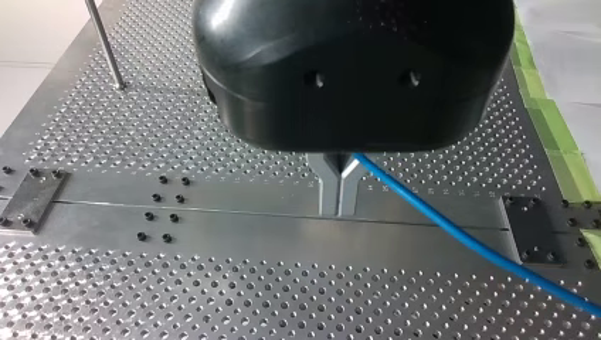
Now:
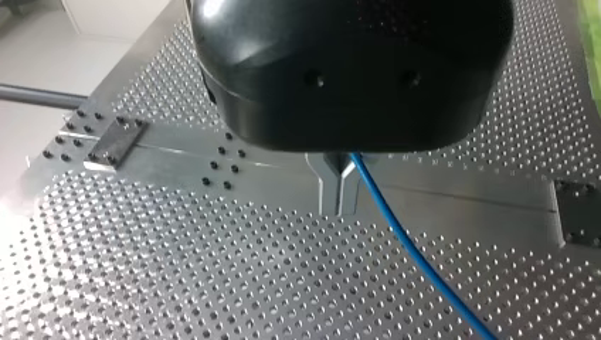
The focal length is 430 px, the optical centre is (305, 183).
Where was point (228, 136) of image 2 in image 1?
[163, 180]
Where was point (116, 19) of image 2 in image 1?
[24, 41]
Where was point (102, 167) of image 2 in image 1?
[18, 233]
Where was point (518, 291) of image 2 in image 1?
[484, 321]
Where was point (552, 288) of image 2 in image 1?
[516, 313]
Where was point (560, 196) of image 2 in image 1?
[510, 212]
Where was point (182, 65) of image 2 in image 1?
[102, 102]
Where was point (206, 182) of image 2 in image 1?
[142, 237]
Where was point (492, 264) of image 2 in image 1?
[456, 294]
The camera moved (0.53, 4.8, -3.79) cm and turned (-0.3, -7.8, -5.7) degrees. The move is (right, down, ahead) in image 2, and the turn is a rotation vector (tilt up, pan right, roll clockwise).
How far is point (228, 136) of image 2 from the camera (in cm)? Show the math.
Same point in image 1: (163, 180)
Lens distortion: small
With the camera's turn undone = (163, 180) rotated by (0.3, 7.8, 5.7) degrees = (226, 167)
Parallax in y = 167 - 136 = 31 px
Pixels from centre = 167 - 183 = -16 px
Depth = (focal length * move down - pixels from centre * move ahead) / parallax = (430 * 4.8 - (-16) * (-3.79)) / 31 = (2064 - 60.64) / 31 = 2003.36 / 31 = 64.6 cm
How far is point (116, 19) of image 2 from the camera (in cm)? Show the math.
Same point in image 1: (24, 41)
Lens distortion: small
With the camera's turn undone = (24, 41) rotated by (0.3, 7.8, 5.7) degrees = (115, 26)
Parallax in y = 26 - 19 = 7 px, too small to triangulate
Depth by eye ≈ 192.4 cm
